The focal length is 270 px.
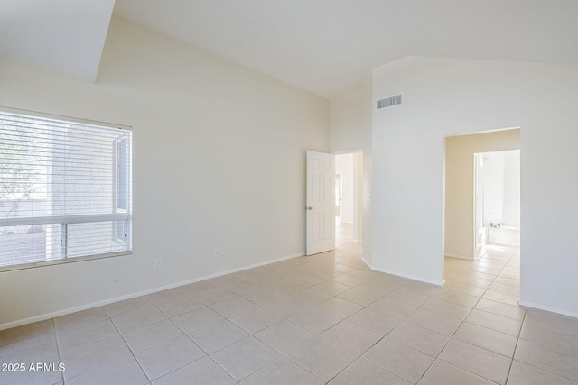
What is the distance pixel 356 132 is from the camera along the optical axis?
547 centimetres

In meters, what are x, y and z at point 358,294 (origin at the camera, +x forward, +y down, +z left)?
(3.45, 1.32, -0.90)

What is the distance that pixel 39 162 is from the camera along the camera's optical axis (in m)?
2.74

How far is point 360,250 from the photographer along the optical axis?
19.4 ft

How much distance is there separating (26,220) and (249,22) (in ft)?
10.4

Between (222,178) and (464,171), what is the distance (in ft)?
15.1

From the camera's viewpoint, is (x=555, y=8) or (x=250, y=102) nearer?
(x=555, y=8)

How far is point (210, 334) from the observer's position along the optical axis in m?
2.50

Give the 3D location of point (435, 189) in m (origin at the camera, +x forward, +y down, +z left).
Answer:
(3.77, -0.04, -2.07)

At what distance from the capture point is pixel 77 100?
2.91 metres

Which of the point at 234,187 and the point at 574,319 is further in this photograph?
the point at 234,187

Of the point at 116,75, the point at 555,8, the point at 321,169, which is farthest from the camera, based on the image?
the point at 321,169

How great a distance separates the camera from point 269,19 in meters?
3.05

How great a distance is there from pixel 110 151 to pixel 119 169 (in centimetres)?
23

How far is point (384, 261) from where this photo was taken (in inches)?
172

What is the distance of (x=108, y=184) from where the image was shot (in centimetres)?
315

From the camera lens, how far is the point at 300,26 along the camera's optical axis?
3.17 meters

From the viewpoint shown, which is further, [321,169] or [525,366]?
[321,169]

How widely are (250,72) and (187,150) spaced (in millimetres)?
1783

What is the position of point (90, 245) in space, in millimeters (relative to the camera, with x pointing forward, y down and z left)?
(3051, 608, 2263)

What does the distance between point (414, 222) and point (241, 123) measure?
3.11 m

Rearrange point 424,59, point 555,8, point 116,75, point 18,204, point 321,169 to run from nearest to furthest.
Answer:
point 555,8 < point 18,204 < point 116,75 < point 424,59 < point 321,169

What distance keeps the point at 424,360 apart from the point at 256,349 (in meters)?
1.35
